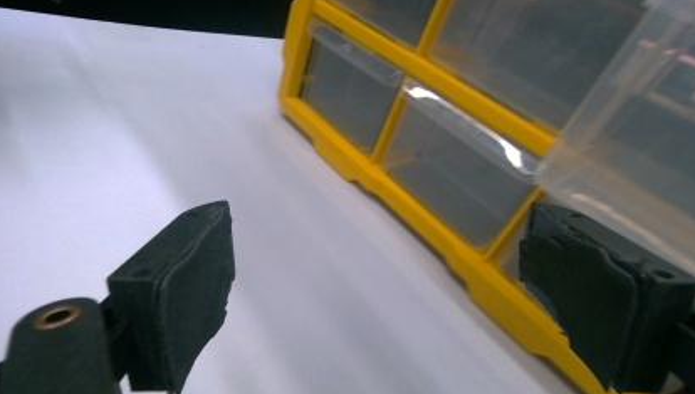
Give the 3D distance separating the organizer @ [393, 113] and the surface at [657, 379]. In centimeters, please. 23.9
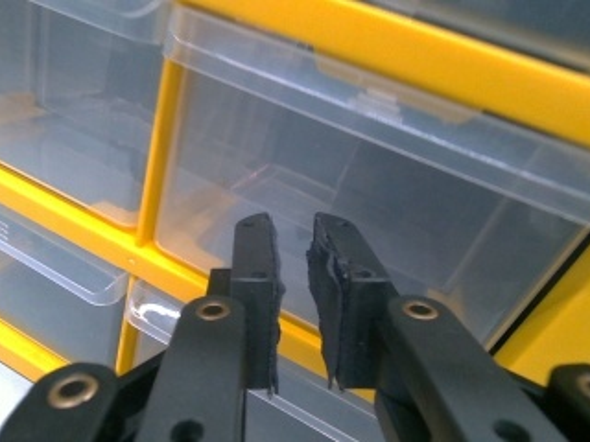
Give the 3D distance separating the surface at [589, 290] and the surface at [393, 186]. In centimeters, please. 5.0
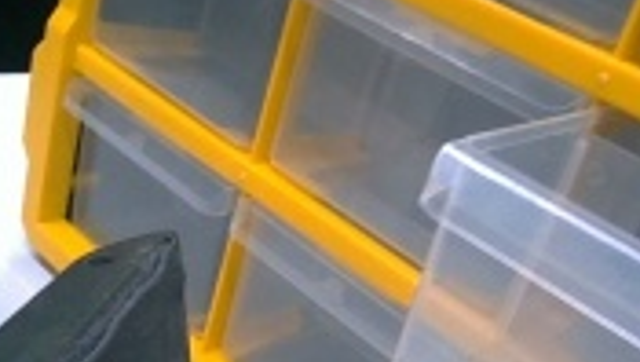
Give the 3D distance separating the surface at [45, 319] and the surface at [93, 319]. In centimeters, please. 0.4
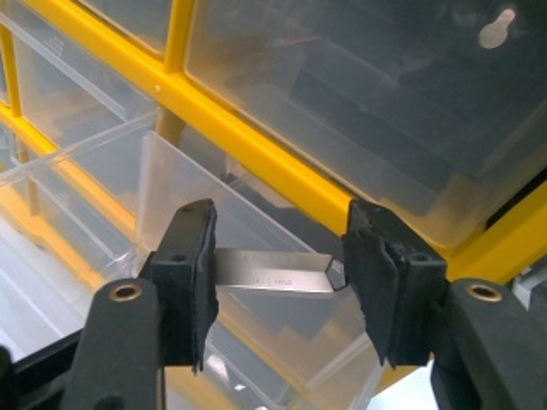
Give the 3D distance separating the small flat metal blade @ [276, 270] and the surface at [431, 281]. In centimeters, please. 3.4
